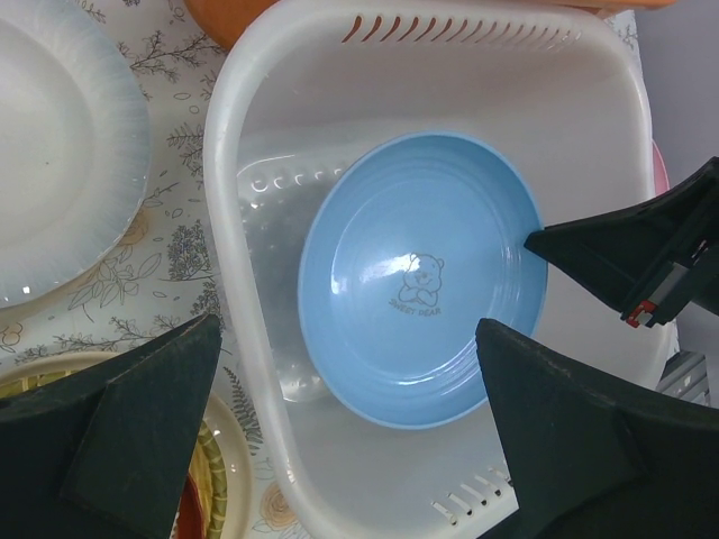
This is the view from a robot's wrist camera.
(1) Work out how far left or right the blue plate at x=416, y=255 is from the claw.
[a] left 4.6 cm [b] right 4.6 cm
Solution: b
(2) Advance the TCP 7 cm along its approach direction: would it remain short of the blue plate at x=416, y=255?
[a] No [b] Yes
Solution: b
(3) sideways move needed to align with the white plate at x=73, y=107?
[a] right 16.2 cm [b] left 16.2 cm
Solution: b
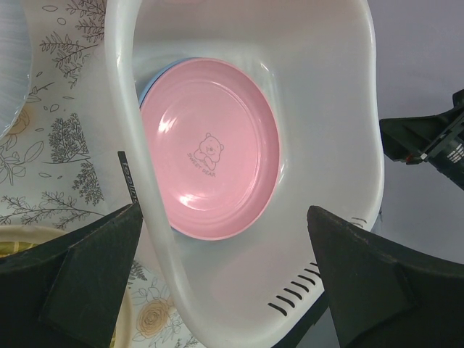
(4) Work out how far left or right the pink plate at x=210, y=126 is from the claw.
Solution: Left 1.8 cm.
(5) Advance the TCP 40 cm along its approach direction: would it remain short of the pink plate?
[a] Yes [b] No
Solution: b
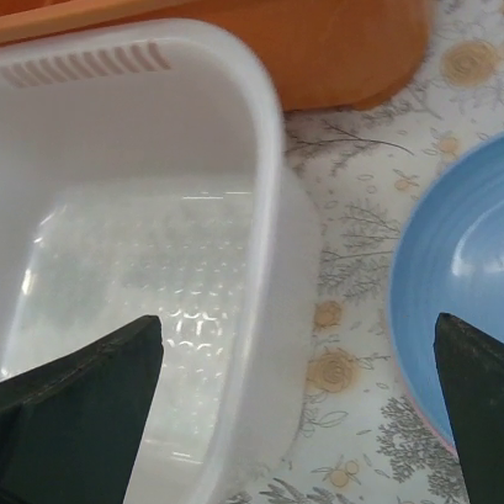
(6) Work out how far left or right the orange basket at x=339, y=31 is from the claw.
[a] right 2.2 cm [b] left 2.2 cm
Solution: a
(7) Advance the TCP 30 cm along its approach direction: would it remain short of the orange basket?
[a] No [b] Yes
Solution: a
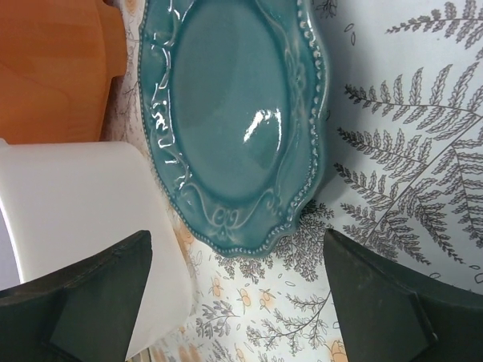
(8) Work out how far left or right the teal plate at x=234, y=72 is from the claw.
Solution: Left 0.3 cm.
(9) Advance the TCP 20 cm along its approach direction: would it remain short of the teal plate?
[a] Yes [b] No
Solution: b
